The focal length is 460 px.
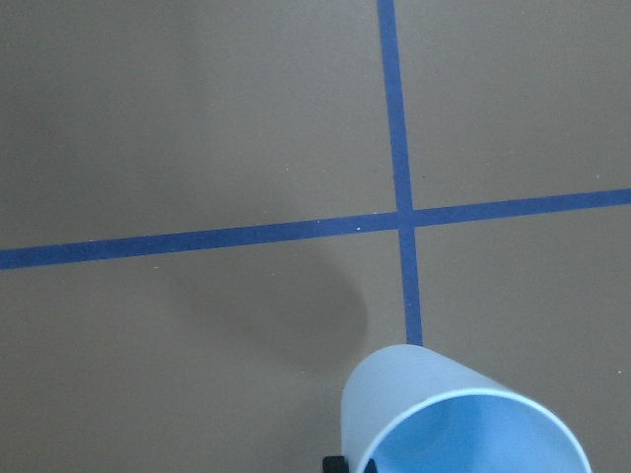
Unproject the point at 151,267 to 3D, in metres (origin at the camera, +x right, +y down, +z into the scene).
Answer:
(-0.087, 0.015, 0.243)

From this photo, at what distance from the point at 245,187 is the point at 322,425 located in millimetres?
143

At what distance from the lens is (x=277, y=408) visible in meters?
0.259

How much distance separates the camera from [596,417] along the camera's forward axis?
0.296m

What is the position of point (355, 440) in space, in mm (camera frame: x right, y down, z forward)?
(15, 74, 168)

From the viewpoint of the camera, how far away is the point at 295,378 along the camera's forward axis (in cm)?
26.0

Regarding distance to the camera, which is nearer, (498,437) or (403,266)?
(498,437)

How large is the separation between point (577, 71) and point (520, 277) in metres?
0.131

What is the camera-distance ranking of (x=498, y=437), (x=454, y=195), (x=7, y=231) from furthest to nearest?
(x=454, y=195)
(x=7, y=231)
(x=498, y=437)

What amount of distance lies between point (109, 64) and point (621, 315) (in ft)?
1.112

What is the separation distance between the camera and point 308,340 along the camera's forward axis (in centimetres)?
26.0

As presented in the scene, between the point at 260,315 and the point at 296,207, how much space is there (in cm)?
6.3

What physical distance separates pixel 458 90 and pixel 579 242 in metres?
0.122

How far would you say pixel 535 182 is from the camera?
0.914 feet

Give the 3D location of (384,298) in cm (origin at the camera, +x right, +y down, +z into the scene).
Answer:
(4.0, 3.5, 26.6)

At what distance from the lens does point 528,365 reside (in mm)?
285

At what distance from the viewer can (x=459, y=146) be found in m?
0.269

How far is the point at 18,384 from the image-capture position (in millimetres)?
235

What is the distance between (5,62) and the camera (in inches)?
8.88

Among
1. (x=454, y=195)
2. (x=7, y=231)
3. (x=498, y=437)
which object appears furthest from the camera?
(x=454, y=195)

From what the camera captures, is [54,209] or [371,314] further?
[371,314]

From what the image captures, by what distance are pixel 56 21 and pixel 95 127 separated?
0.055 meters

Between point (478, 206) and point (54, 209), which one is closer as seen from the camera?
point (54, 209)
